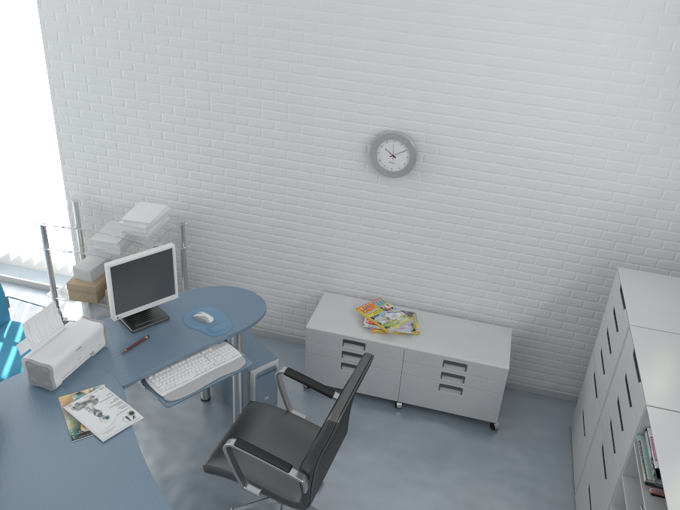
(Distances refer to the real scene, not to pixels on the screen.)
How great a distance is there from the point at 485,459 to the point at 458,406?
35 centimetres

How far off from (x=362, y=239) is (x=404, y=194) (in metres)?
0.43

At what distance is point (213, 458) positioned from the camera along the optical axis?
10.5ft

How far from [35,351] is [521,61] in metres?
2.80

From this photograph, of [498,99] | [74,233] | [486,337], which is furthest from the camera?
[74,233]

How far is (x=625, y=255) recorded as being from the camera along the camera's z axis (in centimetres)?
383

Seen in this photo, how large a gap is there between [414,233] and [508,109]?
3.12ft

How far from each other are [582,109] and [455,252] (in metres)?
1.13

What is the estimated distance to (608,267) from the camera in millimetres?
3885

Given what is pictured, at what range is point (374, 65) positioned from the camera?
3.69m

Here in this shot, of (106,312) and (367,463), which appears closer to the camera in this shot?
(367,463)

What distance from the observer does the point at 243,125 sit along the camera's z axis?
408cm

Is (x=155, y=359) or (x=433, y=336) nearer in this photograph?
(x=155, y=359)

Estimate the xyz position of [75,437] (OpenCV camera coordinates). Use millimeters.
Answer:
(-1105, 763, 2828)

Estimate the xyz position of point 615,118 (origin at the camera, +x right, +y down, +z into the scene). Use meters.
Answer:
(1.46, -0.73, 3.49)

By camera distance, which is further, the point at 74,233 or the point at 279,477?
the point at 74,233

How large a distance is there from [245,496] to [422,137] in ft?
7.20

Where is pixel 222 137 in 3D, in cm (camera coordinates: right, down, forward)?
(-73, -73, 416)

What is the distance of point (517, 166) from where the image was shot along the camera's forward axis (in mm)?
3747

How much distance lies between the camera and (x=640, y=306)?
10.7 ft

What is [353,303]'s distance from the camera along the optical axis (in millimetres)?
4340

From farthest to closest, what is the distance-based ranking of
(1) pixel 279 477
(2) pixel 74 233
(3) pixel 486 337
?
(2) pixel 74 233, (3) pixel 486 337, (1) pixel 279 477

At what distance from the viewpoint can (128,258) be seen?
131 inches
